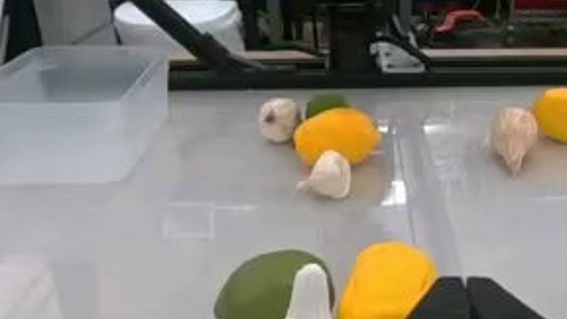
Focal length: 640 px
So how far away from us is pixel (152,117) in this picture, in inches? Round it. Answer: The camera is 24 inches from pixel (152,117).
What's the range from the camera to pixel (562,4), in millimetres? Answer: The depth is 3166 millimetres.
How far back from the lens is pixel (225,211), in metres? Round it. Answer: Approximately 0.48 metres.
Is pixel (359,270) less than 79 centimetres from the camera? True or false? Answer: true
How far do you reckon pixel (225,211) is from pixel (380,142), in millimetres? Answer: Estimated: 174 millimetres.
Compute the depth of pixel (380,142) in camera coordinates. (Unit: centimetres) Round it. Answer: Roughly 58 centimetres from the viewpoint.
